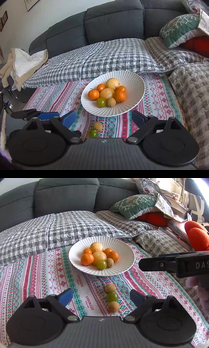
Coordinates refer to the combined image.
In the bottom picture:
Find the depth of the point at column 122, row 285. Measure in centimetres. Format: JSON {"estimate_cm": 26.5}
Estimate the distance that separates the white bowl @ column 125, row 251 and the small brown fruit @ column 109, row 262. Measure in centimetres. Format: JSON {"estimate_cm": 9.3}
what is distance between the green fruit @ column 101, row 264 and the point at column 133, row 197
Measure in centimetres. Format: JSON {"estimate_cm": 56.7}
How far does the small brown fruit @ column 109, row 262 lie from the point of view of this shot, in centimetres? Format: JSON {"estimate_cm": 27.9}
Is the green fruit @ column 101, row 264 further back in the scene than the white bowl @ column 125, row 251? Format: JSON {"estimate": false}
Please verify whether the lens is less than 28 cm from the point at column 108, row 184. Format: JSON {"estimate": false}
Q: distance between the point at column 122, row 285 and the point at column 108, row 184, in centimetres? Format: JSON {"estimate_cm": 96.0}
